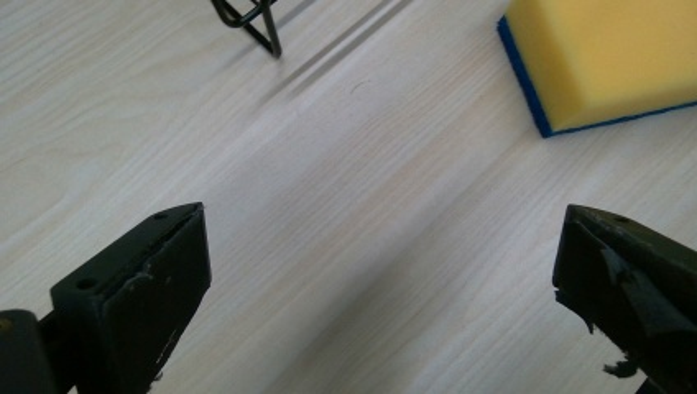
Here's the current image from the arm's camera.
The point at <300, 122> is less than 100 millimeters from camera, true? No
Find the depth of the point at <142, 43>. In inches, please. Around 7.2 inches
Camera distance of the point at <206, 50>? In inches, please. Around 7.1 inches
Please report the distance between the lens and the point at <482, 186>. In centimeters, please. Around 16.7 centimeters
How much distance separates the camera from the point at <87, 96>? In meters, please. Around 0.174 meters
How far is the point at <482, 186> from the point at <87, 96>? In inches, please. Around 7.7 inches
